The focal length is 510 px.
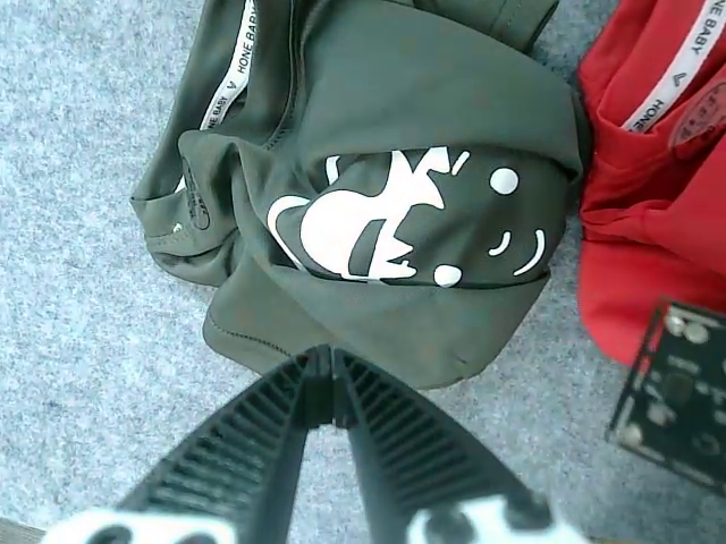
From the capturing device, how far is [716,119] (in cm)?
19.1

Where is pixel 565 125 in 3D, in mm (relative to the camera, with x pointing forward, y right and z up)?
(183, 73, 53)

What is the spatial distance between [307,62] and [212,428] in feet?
0.558

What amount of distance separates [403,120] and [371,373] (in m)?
0.109

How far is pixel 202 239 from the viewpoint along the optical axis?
0.235 metres

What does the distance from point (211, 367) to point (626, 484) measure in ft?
0.680

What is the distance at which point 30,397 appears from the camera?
28.4cm

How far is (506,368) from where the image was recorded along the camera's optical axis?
239 millimetres

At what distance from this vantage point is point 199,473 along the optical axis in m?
0.086

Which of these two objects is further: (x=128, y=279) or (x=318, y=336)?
(x=128, y=279)

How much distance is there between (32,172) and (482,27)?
0.232 m

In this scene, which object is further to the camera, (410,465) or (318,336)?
(318,336)

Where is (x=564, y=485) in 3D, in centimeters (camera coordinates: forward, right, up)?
(23.9, 9.5, -9.9)

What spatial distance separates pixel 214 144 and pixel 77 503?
0.223 metres

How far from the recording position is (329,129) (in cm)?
20.4

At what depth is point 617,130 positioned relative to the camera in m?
0.196

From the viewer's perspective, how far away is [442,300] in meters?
0.202

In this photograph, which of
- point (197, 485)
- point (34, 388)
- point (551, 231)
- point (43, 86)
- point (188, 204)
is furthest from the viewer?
point (34, 388)

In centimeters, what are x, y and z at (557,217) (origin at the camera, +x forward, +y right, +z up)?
(19.2, 7.3, 2.1)

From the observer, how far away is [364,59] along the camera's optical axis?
19.9cm

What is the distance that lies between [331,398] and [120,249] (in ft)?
0.621

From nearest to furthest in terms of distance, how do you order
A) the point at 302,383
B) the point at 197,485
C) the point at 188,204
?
1. the point at 197,485
2. the point at 302,383
3. the point at 188,204

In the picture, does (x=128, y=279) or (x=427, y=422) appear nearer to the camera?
(x=427, y=422)
